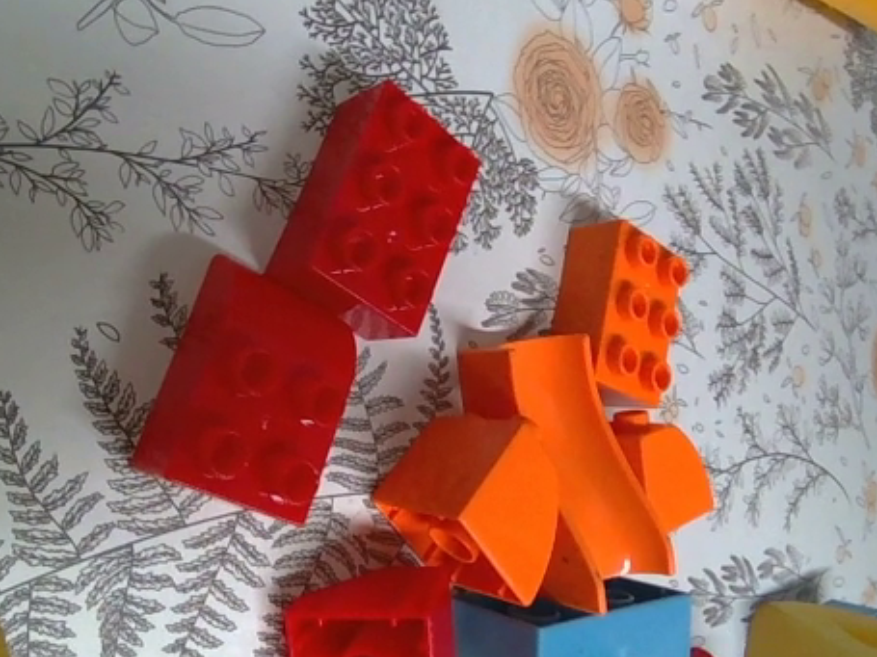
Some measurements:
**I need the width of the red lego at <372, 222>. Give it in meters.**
0.034

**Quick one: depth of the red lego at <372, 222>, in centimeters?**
16.0

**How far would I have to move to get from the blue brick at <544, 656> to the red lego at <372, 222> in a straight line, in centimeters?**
10.6

